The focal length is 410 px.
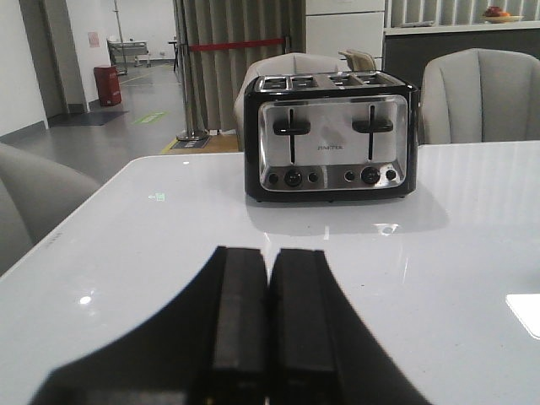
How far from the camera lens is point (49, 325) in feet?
1.319

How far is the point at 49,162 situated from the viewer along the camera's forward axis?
0.728m

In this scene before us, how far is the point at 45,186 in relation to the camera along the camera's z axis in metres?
0.691

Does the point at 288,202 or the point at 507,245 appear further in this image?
the point at 288,202

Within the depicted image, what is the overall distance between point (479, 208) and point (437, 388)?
1.187 ft

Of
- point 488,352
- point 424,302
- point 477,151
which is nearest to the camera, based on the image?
point 488,352

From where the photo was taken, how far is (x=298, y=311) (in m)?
0.086

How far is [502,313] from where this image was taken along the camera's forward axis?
15.28 inches

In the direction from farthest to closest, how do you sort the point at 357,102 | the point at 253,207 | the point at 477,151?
1. the point at 477,151
2. the point at 253,207
3. the point at 357,102

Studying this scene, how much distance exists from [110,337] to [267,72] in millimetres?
1270

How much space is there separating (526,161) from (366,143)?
388mm

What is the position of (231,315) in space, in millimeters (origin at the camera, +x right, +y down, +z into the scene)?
(-8, 27, 86)

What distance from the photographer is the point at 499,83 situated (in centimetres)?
135.6

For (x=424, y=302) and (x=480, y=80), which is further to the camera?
(x=480, y=80)

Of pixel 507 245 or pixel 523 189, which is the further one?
pixel 523 189

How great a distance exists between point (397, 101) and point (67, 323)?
0.485m

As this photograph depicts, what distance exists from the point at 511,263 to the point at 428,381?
219 millimetres

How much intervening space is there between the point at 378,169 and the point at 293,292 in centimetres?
54.8

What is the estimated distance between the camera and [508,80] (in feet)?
4.419

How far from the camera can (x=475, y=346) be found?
1.153 ft

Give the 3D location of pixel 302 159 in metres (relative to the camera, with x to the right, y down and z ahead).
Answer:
(0.047, -0.037, 0.617)

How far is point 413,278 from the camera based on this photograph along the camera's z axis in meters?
0.449

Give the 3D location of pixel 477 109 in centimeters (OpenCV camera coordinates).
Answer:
(68.3, -24.5, 137.5)
